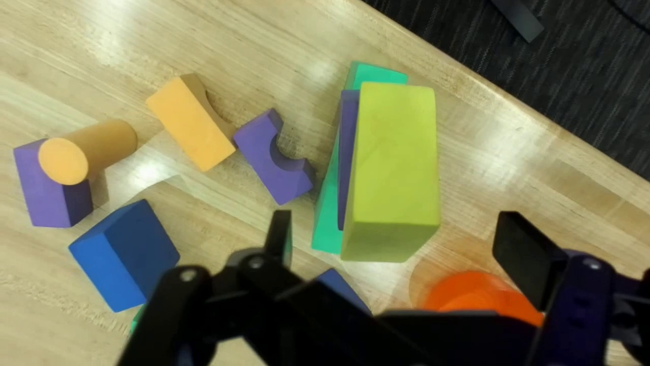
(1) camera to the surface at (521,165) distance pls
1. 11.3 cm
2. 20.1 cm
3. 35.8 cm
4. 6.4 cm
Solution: 3.
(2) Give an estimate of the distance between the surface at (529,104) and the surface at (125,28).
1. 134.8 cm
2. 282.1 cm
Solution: 1.
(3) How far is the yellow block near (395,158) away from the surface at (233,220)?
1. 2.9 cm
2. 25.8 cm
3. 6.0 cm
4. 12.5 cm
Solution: 2.
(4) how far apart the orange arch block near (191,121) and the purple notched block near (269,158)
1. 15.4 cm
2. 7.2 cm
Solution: 2.
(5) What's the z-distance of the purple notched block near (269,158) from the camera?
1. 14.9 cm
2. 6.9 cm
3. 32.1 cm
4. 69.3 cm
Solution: 3.
